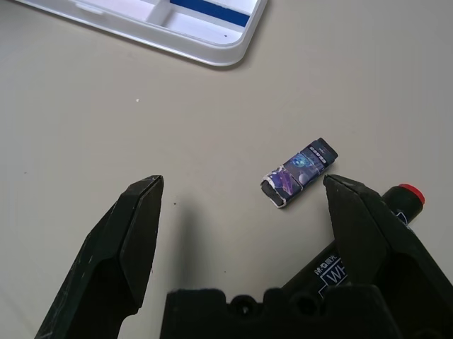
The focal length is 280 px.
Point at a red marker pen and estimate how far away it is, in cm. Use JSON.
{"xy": [400, 200], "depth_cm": 14.4}
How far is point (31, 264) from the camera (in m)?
0.13
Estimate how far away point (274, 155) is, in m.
0.16
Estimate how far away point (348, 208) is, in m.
0.10
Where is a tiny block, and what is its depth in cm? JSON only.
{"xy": [298, 171], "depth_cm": 14.7}
